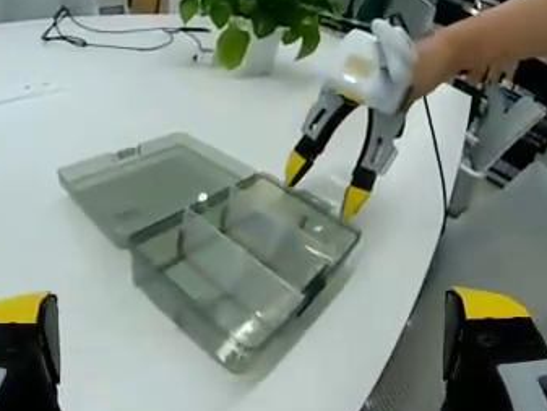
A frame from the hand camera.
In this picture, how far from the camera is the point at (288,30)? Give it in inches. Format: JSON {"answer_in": 27.4}
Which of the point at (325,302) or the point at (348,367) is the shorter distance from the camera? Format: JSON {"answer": "point at (348,367)"}
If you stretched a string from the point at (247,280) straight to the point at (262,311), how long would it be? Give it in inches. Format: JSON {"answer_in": 1.1}
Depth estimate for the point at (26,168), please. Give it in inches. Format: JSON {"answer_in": 11.6}
